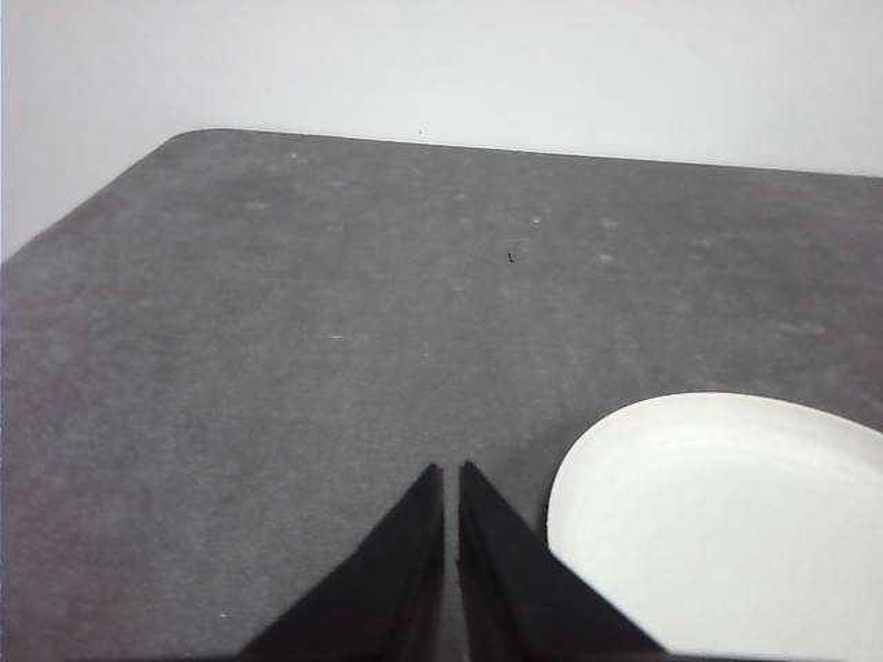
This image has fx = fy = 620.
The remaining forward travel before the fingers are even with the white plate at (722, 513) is 0.130 metres.
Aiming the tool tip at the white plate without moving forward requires 0.120 metres right and 0.104 metres down.
